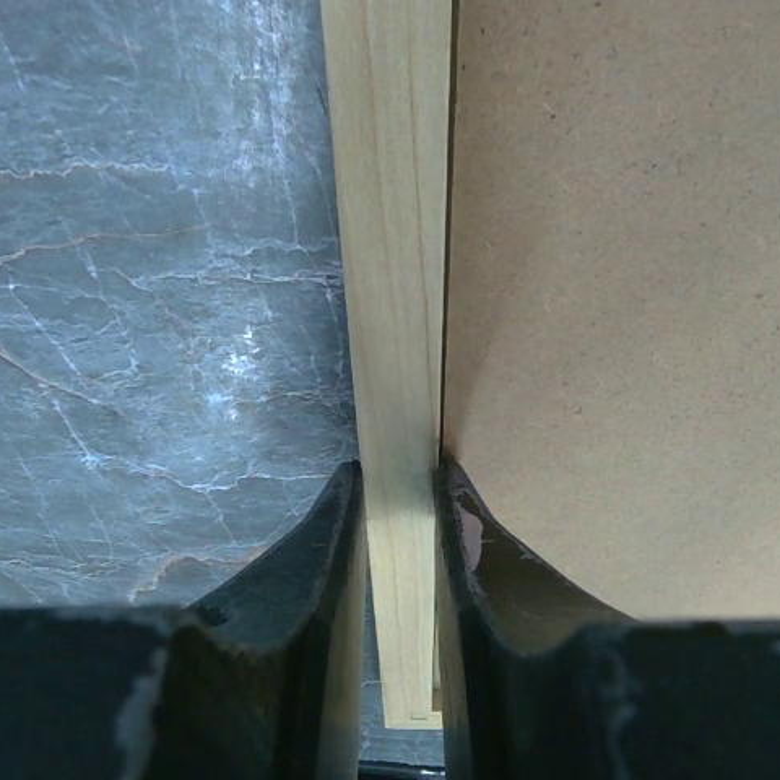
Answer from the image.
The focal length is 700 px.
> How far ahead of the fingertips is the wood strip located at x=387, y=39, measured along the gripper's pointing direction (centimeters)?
1.2 cm from the fingertips.
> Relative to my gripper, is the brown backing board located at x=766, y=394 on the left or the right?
Confirmed: right.
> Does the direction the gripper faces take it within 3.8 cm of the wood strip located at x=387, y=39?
no
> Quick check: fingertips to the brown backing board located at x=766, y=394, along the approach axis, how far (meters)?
0.008 m forward.
